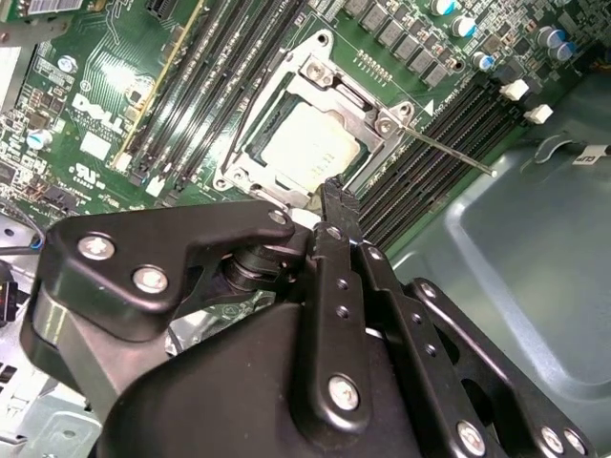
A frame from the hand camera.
### I need to know which of the spot at pixel (115, 197) and the spot at pixel (539, 270) is farther from the camera.
the spot at pixel (115, 197)

### I need to know which of the spot at pixel (86, 342) and the spot at pixel (16, 327) is farther from the camera.
the spot at pixel (16, 327)

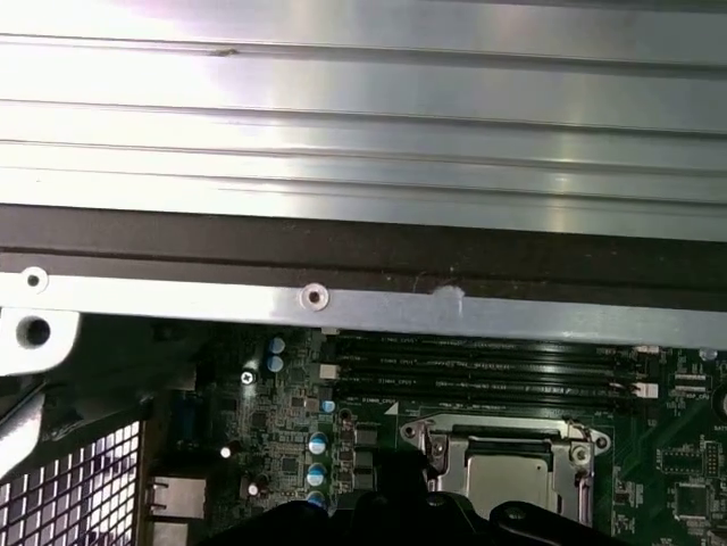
### I need to know which of the spot at pixel (616, 495) and the spot at pixel (545, 140) is farther from the camera.
the spot at pixel (545, 140)

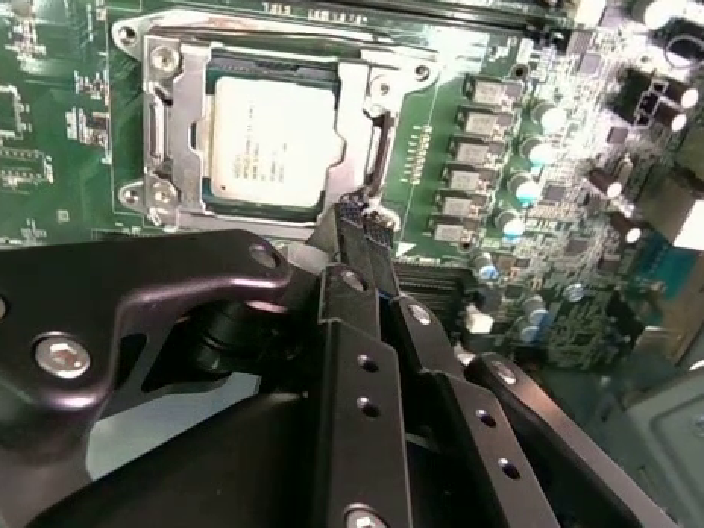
### I need to know which of the spot at pixel (72, 445) and the spot at pixel (64, 225) is farther from the camera.
the spot at pixel (64, 225)

